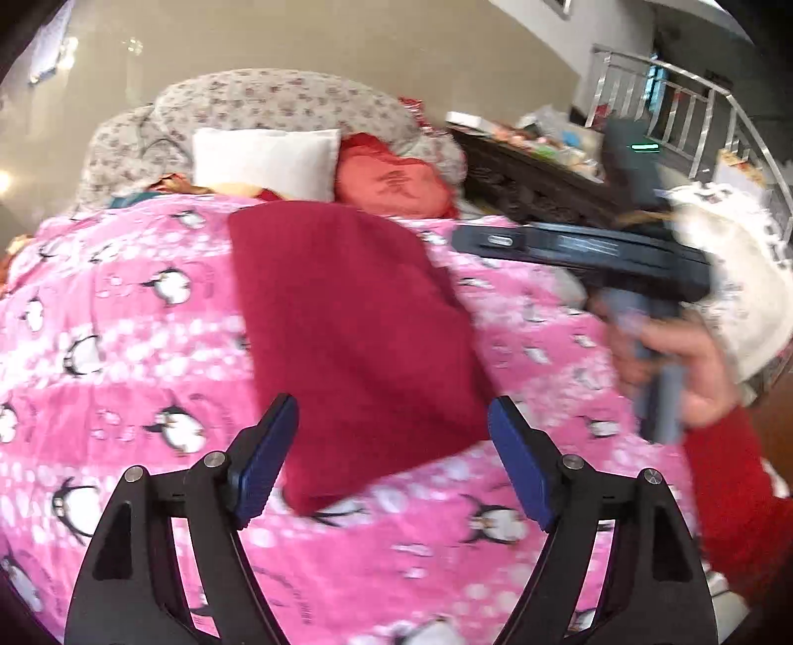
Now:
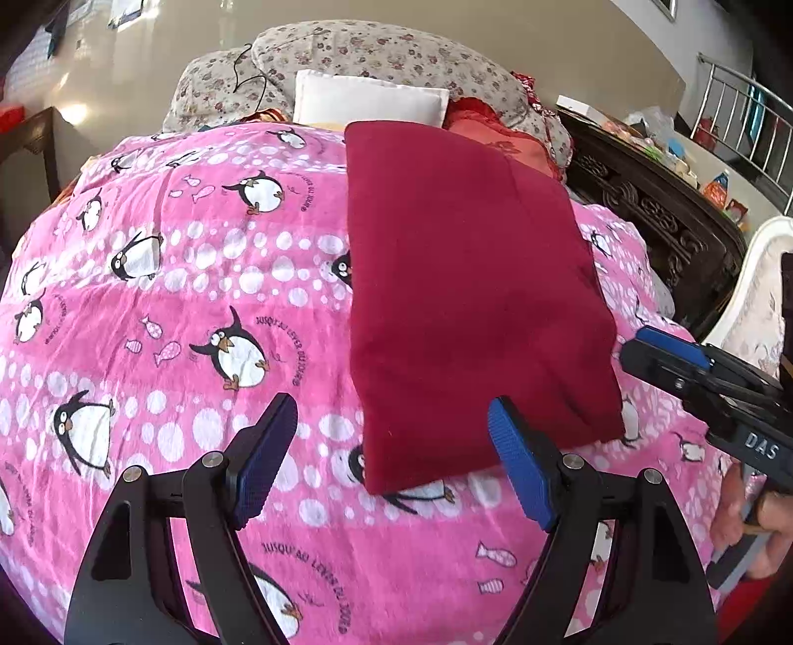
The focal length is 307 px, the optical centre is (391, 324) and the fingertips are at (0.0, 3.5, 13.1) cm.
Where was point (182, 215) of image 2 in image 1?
[112, 314]
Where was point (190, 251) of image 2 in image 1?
[125, 346]
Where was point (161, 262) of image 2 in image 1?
[104, 358]
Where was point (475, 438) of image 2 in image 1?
[378, 461]
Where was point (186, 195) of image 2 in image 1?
[112, 295]
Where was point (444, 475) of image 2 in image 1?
[355, 493]
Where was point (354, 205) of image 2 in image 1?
[240, 297]
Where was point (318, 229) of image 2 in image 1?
[223, 312]
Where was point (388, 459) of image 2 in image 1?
[309, 487]
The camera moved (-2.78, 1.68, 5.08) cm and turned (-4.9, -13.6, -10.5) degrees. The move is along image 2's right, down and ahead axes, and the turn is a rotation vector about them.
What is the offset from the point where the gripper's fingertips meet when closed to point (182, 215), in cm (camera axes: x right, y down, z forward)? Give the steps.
Match in image 1: (112, 314)
Lens distortion: too large to triangulate
Depth by eye: about 18.9 cm
Right of the camera: about -16.5 cm
Down from the camera: about -8.6 cm
Offset = (right, down, depth) - fingertips = (-16.5, -8.6, 18.9) - (0.0, 3.5, 13.1) = (-16.5, -12.1, 5.8) cm
Between the fingers? no
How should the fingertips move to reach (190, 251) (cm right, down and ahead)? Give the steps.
Match in image 1: (125, 346)
Lens distortion: too large to triangulate
Depth by eye: about 19.0 cm
Right of the camera: about -15.2 cm
Down from the camera: about -5.5 cm
Offset = (right, down, depth) - fingertips = (-15.2, -5.5, 19.0) - (0.0, 3.5, 13.1) = (-15.2, -9.0, 5.9) cm
Between the fingers? no
